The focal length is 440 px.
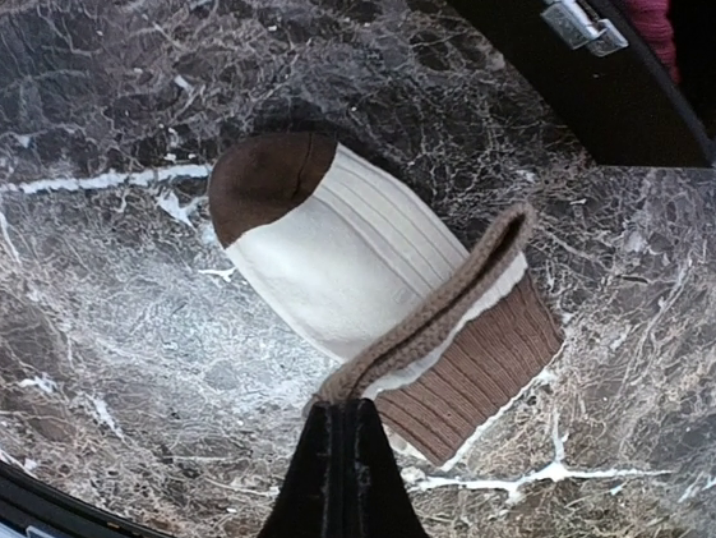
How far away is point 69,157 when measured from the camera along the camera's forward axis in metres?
0.174

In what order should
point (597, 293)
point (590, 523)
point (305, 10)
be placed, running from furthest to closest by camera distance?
point (590, 523)
point (597, 293)
point (305, 10)

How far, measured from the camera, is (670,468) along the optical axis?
219 millimetres

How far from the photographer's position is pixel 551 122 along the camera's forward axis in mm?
175

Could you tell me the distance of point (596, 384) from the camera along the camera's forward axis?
20.3 cm

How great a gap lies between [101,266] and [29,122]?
0.086m

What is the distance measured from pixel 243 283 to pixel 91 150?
0.321 ft

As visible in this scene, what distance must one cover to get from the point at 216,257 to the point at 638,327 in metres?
0.213

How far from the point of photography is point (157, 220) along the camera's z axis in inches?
7.16

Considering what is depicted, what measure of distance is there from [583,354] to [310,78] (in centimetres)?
18.3

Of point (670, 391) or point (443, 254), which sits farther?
point (670, 391)

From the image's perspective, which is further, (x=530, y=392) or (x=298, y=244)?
(x=530, y=392)

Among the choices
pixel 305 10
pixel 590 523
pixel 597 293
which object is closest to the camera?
pixel 305 10

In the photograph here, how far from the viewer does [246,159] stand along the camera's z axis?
160mm

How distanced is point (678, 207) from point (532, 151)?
0.091 metres

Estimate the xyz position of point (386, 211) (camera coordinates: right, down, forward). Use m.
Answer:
(0.011, -0.023, 0.175)

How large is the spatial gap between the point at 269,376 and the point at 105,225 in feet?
0.349

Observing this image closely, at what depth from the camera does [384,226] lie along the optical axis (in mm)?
176

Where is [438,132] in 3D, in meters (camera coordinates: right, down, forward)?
(0.034, -0.057, 0.176)

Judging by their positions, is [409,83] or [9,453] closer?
[409,83]

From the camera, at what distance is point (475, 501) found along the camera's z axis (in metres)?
0.217

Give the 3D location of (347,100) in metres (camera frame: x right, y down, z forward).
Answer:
(-0.004, -0.070, 0.173)

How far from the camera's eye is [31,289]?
0.616 feet
